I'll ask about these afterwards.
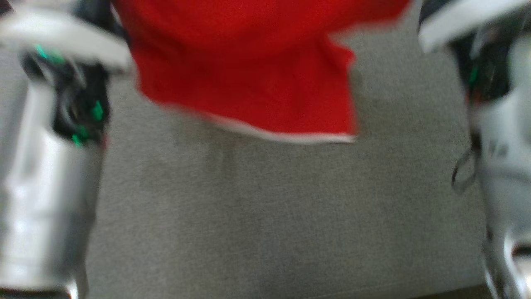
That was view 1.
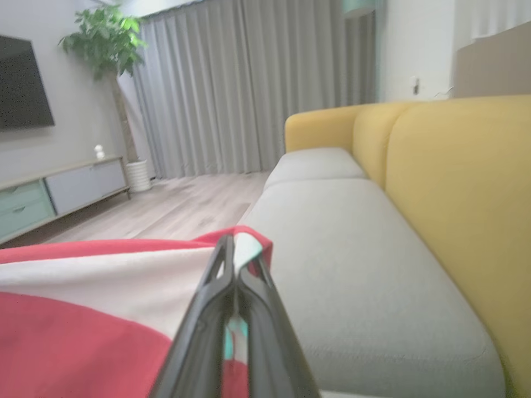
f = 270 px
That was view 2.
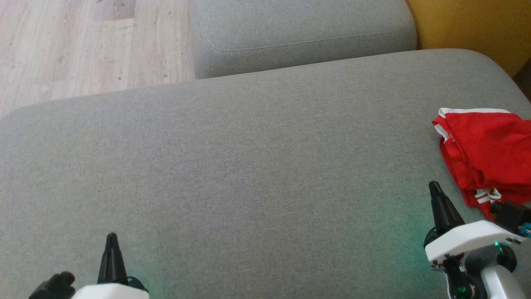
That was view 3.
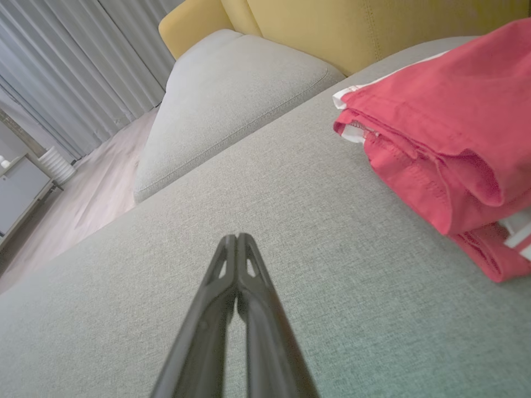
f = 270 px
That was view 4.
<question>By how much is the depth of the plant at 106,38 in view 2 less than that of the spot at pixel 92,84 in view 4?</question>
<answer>0.52 metres</answer>
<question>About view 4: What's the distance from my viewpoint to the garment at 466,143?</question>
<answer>roughly 0.14 metres</answer>
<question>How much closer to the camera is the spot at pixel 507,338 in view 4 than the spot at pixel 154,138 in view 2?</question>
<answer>3.63 metres</answer>
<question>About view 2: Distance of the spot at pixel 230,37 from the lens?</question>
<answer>roughly 3.30 metres</answer>
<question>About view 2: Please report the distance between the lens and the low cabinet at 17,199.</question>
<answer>roughly 1.70 metres</answer>
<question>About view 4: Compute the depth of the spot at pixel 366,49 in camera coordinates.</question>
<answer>roughly 0.54 metres</answer>
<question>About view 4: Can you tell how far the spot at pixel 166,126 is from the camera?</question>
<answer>roughly 0.78 metres</answer>
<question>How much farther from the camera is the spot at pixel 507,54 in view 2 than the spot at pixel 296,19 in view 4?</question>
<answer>0.23 metres</answer>
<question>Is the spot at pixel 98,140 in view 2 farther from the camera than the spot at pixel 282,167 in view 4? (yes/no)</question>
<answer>yes</answer>
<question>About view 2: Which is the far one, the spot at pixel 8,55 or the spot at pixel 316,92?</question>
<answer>the spot at pixel 316,92</answer>
